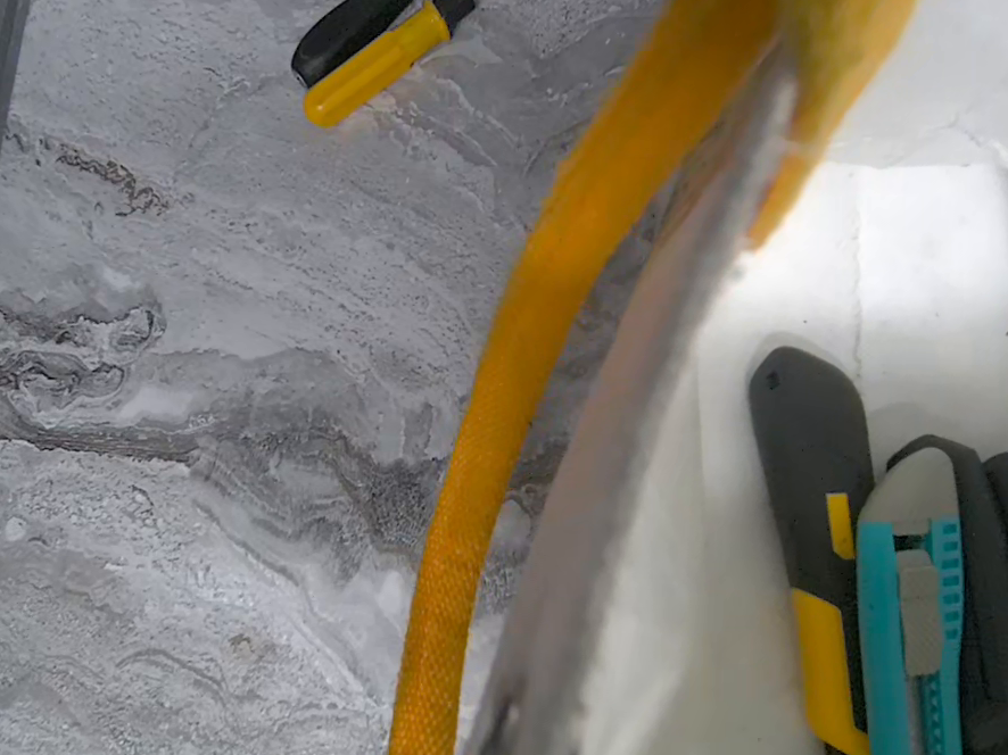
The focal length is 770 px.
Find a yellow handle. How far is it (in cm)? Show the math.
Pixel: (383, 60)
Edges: (309, 117), (441, 18)
Size in the image = sqrt((441 - 309)^2 + (117 - 18)^2) = 165 px
Actual size ≈ 7.4 cm
Distance = focal length * actual size / size in the image = 770 * 7.4 / 165 = 34.5 cm
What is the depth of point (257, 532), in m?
0.326
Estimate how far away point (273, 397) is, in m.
0.339
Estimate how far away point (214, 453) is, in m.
0.340
